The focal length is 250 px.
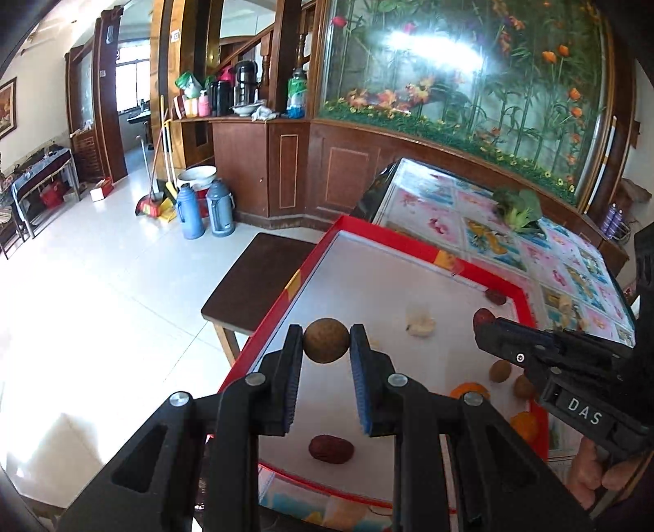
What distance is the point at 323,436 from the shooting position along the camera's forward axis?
0.428 feet

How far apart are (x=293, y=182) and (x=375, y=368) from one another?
152.8cm

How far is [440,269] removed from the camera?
0.921 ft

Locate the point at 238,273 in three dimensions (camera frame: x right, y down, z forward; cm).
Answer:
(-22.4, 0.9, 63.4)

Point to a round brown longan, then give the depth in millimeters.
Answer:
[325,340], 109 millimeters

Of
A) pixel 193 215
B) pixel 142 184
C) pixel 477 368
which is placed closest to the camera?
pixel 477 368

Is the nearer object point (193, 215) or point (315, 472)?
point (315, 472)

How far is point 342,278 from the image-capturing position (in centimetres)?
25.4

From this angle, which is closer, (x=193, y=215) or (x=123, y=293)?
(x=123, y=293)

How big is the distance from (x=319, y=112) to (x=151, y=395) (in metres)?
1.646

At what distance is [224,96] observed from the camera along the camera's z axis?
1.167 meters

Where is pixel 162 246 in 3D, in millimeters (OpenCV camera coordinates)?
(-1083, -152, 1425)

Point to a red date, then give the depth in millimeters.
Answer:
[331,449], 123 millimeters

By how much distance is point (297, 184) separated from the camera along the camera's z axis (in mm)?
1503

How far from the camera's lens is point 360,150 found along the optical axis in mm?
1270

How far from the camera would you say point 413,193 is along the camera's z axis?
0.466 m

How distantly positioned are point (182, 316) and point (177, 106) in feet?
4.601

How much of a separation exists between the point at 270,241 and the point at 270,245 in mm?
21

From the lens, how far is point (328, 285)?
0.797ft

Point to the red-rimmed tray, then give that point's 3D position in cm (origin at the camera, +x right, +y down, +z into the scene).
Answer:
(286, 295), at (-3.0, 2.0, 19.7)
